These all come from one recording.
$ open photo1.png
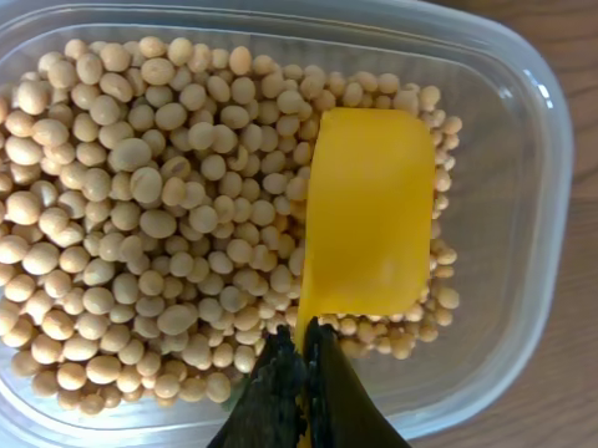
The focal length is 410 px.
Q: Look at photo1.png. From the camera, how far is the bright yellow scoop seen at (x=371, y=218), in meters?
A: 0.105 m
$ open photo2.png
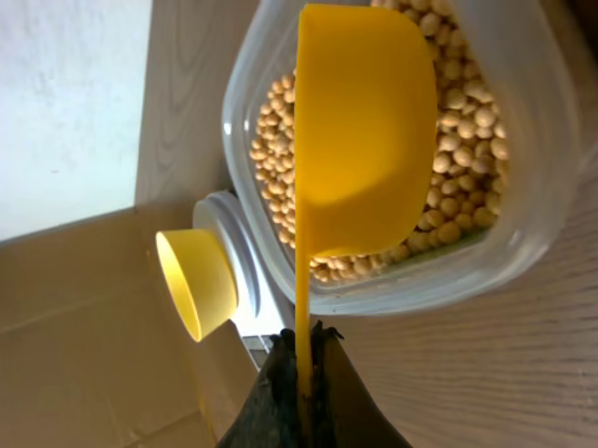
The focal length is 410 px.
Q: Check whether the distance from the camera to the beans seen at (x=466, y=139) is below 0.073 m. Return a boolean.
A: False
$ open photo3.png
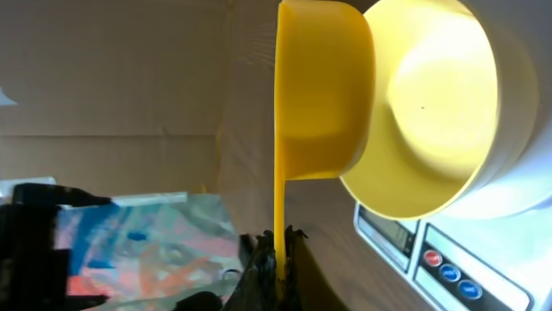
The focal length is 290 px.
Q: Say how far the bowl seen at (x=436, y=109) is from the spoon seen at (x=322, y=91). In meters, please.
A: 0.113 m
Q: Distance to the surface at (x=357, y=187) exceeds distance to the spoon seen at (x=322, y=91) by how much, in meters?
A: 0.099 m
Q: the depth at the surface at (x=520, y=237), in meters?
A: 0.154 m
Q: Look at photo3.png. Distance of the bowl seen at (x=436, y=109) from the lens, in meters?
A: 0.170 m
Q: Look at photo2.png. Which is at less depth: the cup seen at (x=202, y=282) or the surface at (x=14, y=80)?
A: The cup seen at (x=202, y=282)
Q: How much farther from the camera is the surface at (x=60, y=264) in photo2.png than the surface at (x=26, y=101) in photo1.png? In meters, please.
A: 0.989 m
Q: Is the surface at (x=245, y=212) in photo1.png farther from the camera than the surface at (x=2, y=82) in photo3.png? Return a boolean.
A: False
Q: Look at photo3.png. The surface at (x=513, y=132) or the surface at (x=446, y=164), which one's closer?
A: The surface at (x=513, y=132)
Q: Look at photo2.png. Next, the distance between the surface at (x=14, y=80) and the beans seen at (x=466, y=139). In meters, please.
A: 0.602 m
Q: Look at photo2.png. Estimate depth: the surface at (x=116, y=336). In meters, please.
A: 1.077 m
